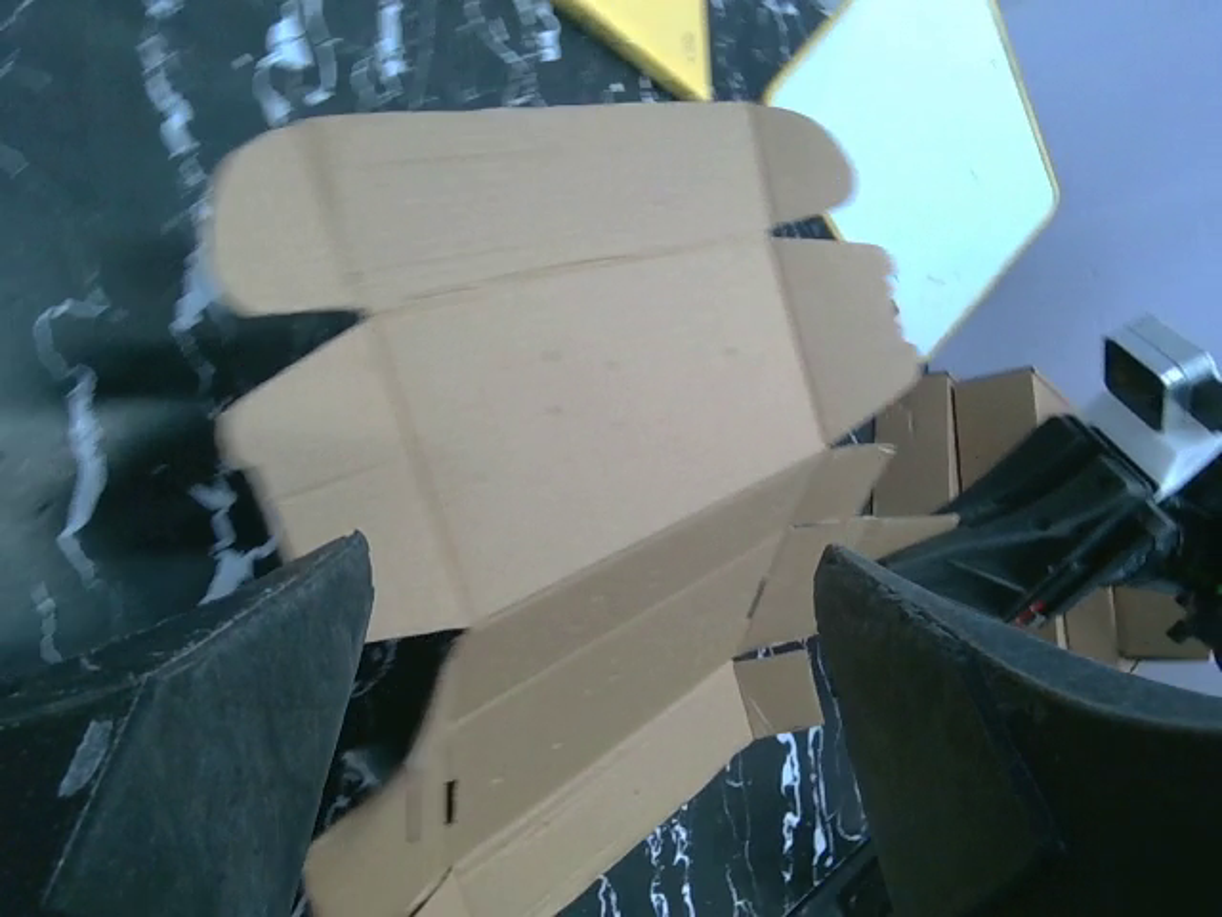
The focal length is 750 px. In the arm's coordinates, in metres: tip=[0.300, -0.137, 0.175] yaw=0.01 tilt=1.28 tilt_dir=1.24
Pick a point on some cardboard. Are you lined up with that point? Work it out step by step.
Cardboard: at (579, 419)
Where the gripper would land, going straight down: (404, 580)
Gap right in the picture ≈ 0.053 m
Gap up in the picture ≈ 0.053 m
Picture right, in the arm's axes = (cos(yaw), sin(yaw)) = (cos(0.01), sin(0.01)) = (1.000, 0.010)
Picture up, in the arm's axes = (-sin(yaw), cos(yaw)) = (-0.010, 1.000)
Move = gap right × picture right + gap up × picture up = 0.053 × (1.000, 0.010) + 0.053 × (-0.010, 1.000) = (0.052, 0.054) m
Goal = tip + move = (0.300, -0.137) + (0.052, 0.054) = (0.352, -0.083) m
Distance to move = √(0.052² + 0.054²) = 0.075 m
Lined up (within 0.02 m)? 0.075 ≥ 0.02, so no
